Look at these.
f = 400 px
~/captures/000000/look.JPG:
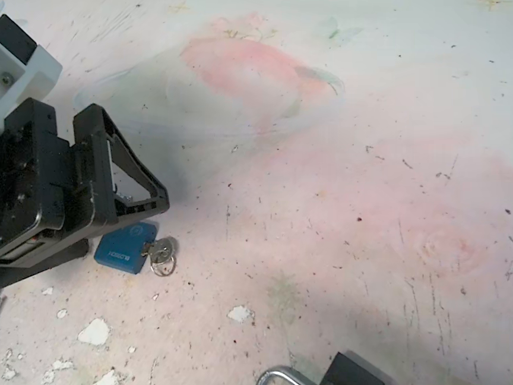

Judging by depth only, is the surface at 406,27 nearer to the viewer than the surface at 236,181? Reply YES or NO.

NO

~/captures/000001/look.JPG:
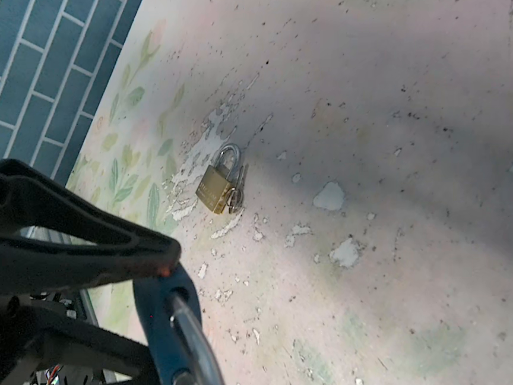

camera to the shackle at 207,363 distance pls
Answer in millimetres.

95mm

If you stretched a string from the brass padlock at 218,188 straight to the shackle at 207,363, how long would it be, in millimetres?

232mm

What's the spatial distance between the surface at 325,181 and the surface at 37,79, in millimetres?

556mm

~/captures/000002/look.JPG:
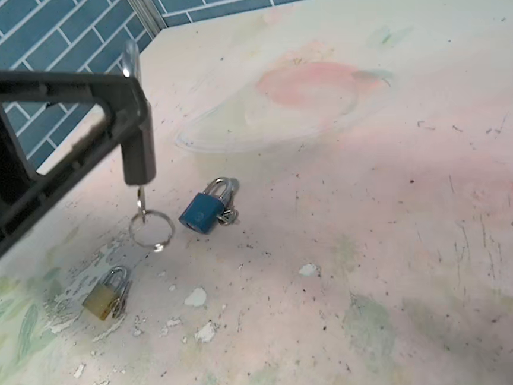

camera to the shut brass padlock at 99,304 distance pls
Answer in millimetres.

379mm

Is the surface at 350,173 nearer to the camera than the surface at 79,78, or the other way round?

The surface at 79,78

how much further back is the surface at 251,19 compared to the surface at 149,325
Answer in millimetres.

321mm

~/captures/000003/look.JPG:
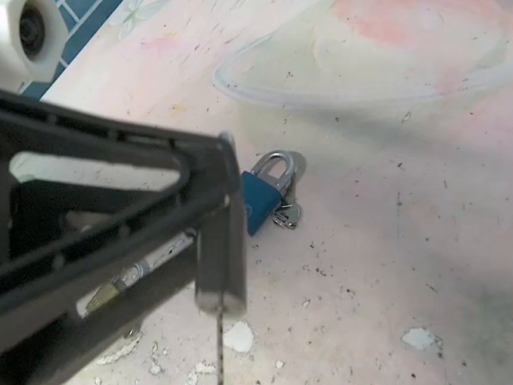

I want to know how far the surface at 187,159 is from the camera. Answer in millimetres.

102mm

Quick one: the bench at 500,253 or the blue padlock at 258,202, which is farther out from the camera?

The blue padlock

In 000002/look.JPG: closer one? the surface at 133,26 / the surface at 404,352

The surface at 404,352

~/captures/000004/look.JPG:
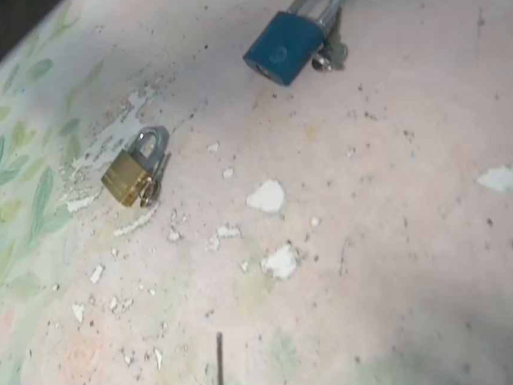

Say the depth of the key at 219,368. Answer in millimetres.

176mm

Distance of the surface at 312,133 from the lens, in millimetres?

216mm

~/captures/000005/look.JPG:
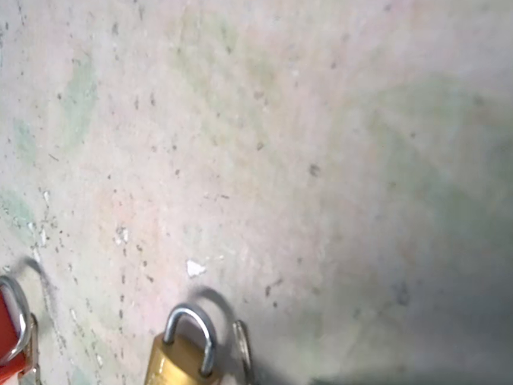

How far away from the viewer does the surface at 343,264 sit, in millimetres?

87mm

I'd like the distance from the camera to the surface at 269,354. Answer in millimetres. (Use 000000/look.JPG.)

249mm

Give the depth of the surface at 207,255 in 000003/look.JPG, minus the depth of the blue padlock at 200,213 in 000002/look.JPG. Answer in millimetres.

-297mm

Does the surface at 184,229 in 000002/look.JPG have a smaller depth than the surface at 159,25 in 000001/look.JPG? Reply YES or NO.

YES

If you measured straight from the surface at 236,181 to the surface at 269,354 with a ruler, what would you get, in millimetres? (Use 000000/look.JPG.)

130mm

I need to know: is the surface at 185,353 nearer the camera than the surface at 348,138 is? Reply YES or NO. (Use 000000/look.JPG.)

YES

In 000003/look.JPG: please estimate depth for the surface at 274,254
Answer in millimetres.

268mm

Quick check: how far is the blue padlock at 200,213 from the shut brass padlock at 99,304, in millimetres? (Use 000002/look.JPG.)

130mm

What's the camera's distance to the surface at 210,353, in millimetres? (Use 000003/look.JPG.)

250mm

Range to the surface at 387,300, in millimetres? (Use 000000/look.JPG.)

261mm

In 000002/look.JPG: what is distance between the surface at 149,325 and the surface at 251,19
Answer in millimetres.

504mm

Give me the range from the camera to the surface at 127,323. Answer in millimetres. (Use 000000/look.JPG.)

268mm

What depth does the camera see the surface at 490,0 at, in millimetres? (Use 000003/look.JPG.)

303mm

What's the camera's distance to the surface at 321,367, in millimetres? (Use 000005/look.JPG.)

93mm

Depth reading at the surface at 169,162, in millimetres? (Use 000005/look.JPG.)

111mm

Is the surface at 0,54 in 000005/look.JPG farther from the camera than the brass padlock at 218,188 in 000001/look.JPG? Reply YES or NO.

NO

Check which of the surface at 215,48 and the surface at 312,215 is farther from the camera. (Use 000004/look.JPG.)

The surface at 215,48

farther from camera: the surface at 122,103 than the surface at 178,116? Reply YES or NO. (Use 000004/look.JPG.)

YES

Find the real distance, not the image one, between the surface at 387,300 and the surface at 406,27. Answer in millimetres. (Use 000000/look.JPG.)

268mm

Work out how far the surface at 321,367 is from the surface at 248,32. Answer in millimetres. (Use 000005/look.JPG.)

73mm

